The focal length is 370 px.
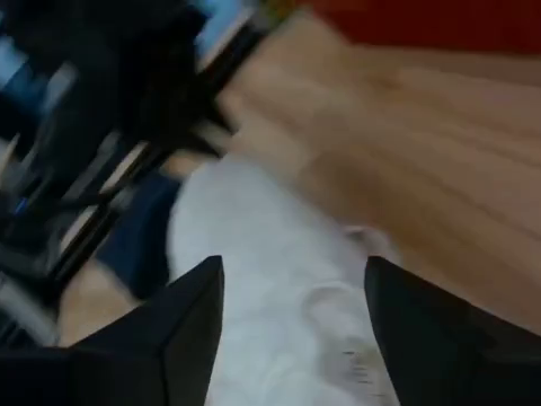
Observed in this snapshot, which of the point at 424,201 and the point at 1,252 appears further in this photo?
the point at 1,252

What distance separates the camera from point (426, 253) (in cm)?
25.9

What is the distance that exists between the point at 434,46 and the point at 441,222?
178 millimetres

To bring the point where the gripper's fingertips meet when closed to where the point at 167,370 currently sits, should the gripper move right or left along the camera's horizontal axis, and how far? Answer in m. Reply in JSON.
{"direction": "left", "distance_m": 0.024}

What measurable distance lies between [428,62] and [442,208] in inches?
6.18

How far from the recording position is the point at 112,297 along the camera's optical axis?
1.730ft

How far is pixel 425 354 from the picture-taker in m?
0.074

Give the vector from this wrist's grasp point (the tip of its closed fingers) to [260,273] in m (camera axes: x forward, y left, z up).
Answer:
(0.171, 0.015, -0.035)

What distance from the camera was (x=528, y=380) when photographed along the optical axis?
0.164 feet

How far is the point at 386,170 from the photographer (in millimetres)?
317

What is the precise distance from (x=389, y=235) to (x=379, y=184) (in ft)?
0.166

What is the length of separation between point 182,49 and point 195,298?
0.262 metres

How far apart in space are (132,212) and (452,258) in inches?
16.53

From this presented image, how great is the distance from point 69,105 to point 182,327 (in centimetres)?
20.4

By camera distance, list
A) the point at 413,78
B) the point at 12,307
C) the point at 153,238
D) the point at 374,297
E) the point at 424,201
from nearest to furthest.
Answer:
1. the point at 374,297
2. the point at 424,201
3. the point at 413,78
4. the point at 153,238
5. the point at 12,307

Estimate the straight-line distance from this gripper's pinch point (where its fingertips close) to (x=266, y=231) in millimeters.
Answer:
181

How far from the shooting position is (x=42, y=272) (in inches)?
25.63

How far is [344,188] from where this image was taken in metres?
0.339

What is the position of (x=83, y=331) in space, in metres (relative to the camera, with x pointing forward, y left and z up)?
(0.533, 0.278, -0.191)

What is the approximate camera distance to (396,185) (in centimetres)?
30.3

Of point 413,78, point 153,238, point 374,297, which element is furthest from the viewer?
point 153,238

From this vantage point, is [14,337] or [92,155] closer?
[92,155]

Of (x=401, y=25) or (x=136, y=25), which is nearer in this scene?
(x=136, y=25)

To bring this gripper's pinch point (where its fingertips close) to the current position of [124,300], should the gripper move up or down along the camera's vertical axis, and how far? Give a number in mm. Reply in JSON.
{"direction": "down", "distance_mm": 116}

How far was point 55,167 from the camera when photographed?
0.225 meters

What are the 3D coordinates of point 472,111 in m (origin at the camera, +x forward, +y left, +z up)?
(0.289, -0.158, 0.072)

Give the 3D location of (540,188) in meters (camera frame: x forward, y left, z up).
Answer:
(0.231, -0.168, 0.009)
